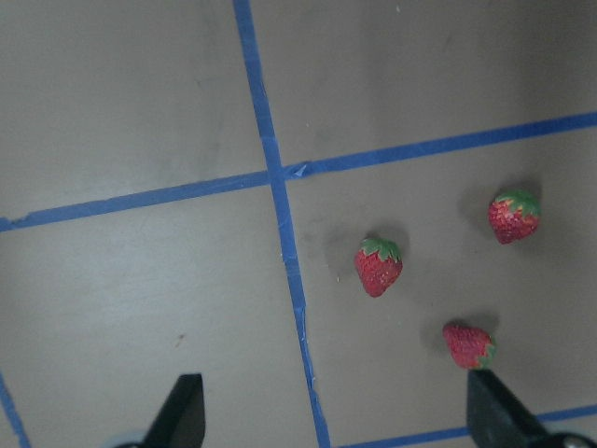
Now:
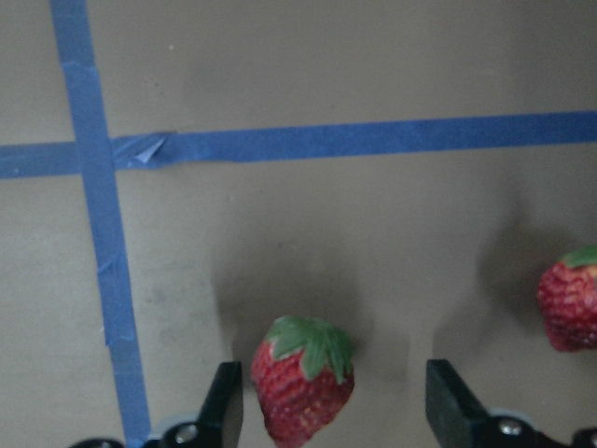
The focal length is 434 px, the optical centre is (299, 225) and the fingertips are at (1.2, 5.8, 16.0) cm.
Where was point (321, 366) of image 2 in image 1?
[387, 255]
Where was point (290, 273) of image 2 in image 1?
[367, 218]
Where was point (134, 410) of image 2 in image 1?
[297, 293]
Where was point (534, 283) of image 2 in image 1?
[486, 211]
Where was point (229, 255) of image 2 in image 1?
[338, 213]
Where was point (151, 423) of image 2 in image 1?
[305, 299]
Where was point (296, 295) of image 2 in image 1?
[371, 229]
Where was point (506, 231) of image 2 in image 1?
[469, 188]
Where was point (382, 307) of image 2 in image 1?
[412, 230]
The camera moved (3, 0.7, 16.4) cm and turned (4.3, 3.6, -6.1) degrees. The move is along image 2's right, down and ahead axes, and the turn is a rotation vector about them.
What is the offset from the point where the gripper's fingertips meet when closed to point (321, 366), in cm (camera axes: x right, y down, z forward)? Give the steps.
Match in image 1: (387, 255)
Lens distortion: small
Without the rotation = (387, 255) rotated by (-4.3, -3.6, 6.1) degrees = (354, 295)
Shift in y = 295 - 366 = -71 px
Pixels from centre = 295 - 225 = 70 px
Depth = (focal length * move down - pixels from centre * move ahead) / shift = (434 * 0.7 - 70 * 16.4) / (-71) = (303.8 - 1148) / (-71) = -844.2 / (-71) = 11.9 cm
Right of the camera = (x - centre x) * depth / focal length = (321 - 299) * 11.9 / 434 = 0.6 cm
Down from the camera = (y - centre y) * depth / focal length = (366 - 225) * 11.9 / 434 = 3.9 cm
From the fingertips = (right, down, depth) - fingertips = (0.6, 3.9, 11.9) - (1.2, 5.8, 16.0) = (-0.6, -1.9, -4.1) cm
Between the fingers? no
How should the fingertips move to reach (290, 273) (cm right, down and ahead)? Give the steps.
Match in image 1: (367, 218)
Lens distortion: small
Without the rotation = (367, 218) rotated by (-4.3, -3.6, 6.1) degrees = (338, 256)
Shift in x = 338 - 290 = 48 px
Pixels from centre = 338 - 299 = 39 px
Depth = (focal length * move right - pixels from centre * move ahead) / shift = (434 * 3 - 39 * 16.4) / 48 = (1302 - 639.6) / 48 = 662.4 / 48 = 13.8 cm
Right of the camera = (x - centre x) * depth / focal length = (290 - 299) * 13.8 / 434 = -0.3 cm
Down from the camera = (y - centre y) * depth / focal length = (273 - 225) * 13.8 / 434 = 1.5 cm
From the fingertips = (right, down, depth) - fingertips = (-0.3, 1.5, 13.8) - (1.2, 5.8, 16.0) = (-1.5, -4.3, -2.2) cm
Between the fingers? no
